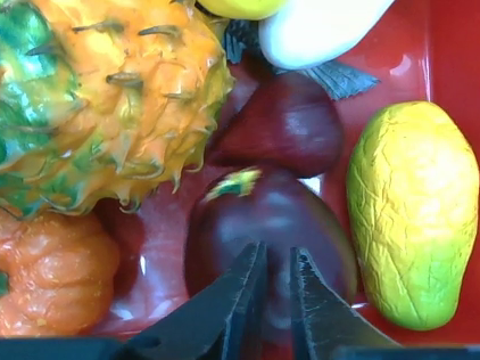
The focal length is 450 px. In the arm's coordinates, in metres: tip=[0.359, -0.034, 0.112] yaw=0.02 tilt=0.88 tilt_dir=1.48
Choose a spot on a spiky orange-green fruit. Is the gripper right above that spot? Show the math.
Spiky orange-green fruit: at (79, 66)
Where the gripper would land: (277, 257)
Offset right in the image ≈ -0.059 m
Offset up in the image ≈ 0.057 m
Image right, in the arm's axes = (cos(yaw), sin(yaw)) = (cos(0.02), sin(0.02)) = (1.000, 0.020)
Image up, in the arm's axes = (-sin(yaw), cos(yaw)) = (-0.020, 1.000)
Move = offset right × image right + offset up × image up = -0.059 × (1.000, 0.020) + 0.057 × (-0.020, 1.000) = (-0.060, 0.056) m
New position = tip + move = (0.359, -0.034) + (-0.060, 0.056) = (0.299, 0.022) m
Length of the move = √((-0.060)² + 0.056²) = 0.082 m
Lined up (within 0.02 m)? 0.082 ≥ 0.02, so no
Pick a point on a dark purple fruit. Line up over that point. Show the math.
Dark purple fruit: at (261, 220)
Where the gripper would land: (277, 257)
Offset right in the image ≈ -0.006 m
Offset up in the image ≈ 0.012 m
Image right, in the arm's axes = (cos(yaw), sin(yaw)) = (cos(0.02), sin(0.02)) = (1.000, 0.020)
Image up, in the arm's axes = (-sin(yaw), cos(yaw)) = (-0.020, 1.000)
Move = offset right × image right + offset up × image up = -0.006 × (1.000, 0.020) + 0.012 × (-0.020, 1.000) = (-0.006, 0.012) m
New position = tip + move = (0.359, -0.034) + (-0.006, 0.012) = (0.353, -0.022) m
Length of the move = √((-0.006)² + 0.012²) = 0.013 m
Lined up before moving (within 0.02 m)? 0.013 < 0.02, so yes
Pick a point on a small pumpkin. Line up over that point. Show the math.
Small pumpkin: at (10, 271)
Where the gripper would land: (277, 257)
Offset right in the image ≈ -0.102 m
Offset up in the image ≈ -0.010 m
Image right, in the arm's axes = (cos(yaw), sin(yaw)) = (cos(0.02), sin(0.02)) = (1.000, 0.020)
Image up, in the arm's axes = (-sin(yaw), cos(yaw)) = (-0.020, 1.000)
Move = offset right × image right + offset up × image up = -0.102 × (1.000, 0.020) + (-0.010) × (-0.020, 1.000) = (-0.102, -0.012) m
New position = tip + move = (0.359, -0.034) + (-0.102, -0.012) = (0.257, -0.046) m
Length of the move = √((-0.102)² + (-0.012)²) = 0.103 m
Lined up before moving (within 0.02 m)? 0.103 ≥ 0.02, so no
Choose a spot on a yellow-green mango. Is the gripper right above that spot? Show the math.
Yellow-green mango: at (413, 209)
Where the gripper would land: (277, 257)
Offset right in the image ≈ 0.062 m
Offset up in the image ≈ 0.016 m
Image right, in the arm's axes = (cos(yaw), sin(yaw)) = (cos(0.02), sin(0.02)) = (1.000, 0.020)
Image up, in the arm's axes = (-sin(yaw), cos(yaw)) = (-0.020, 1.000)
Move = offset right × image right + offset up × image up = 0.062 × (1.000, 0.020) + 0.016 × (-0.020, 1.000) = (0.062, 0.017) m
New position = tip + move = (0.359, -0.034) + (0.062, 0.017) = (0.421, -0.017) m
Length of the move = √(0.062² + 0.017²) = 0.064 m
Lined up (within 0.02 m)? 0.064 ≥ 0.02, so no
